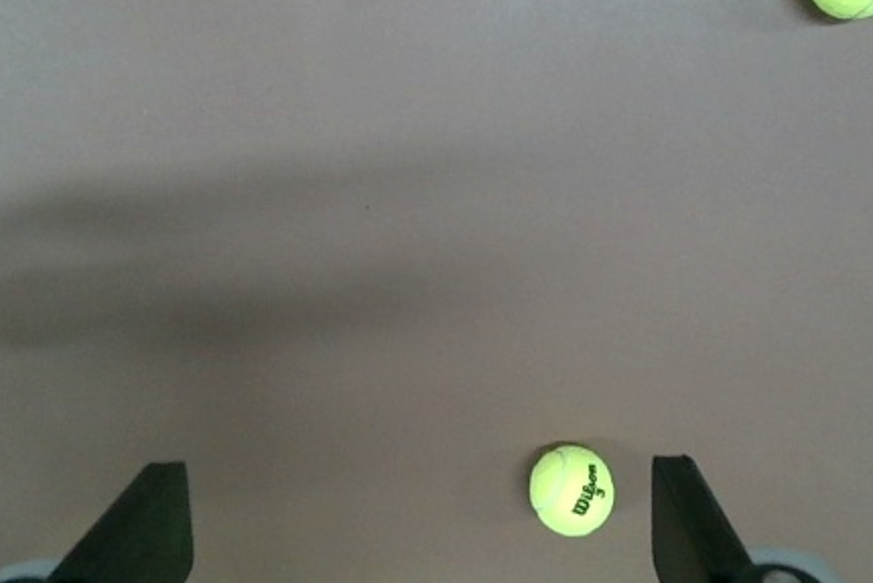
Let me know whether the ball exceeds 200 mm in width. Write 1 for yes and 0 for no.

0

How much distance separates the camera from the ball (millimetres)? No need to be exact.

618

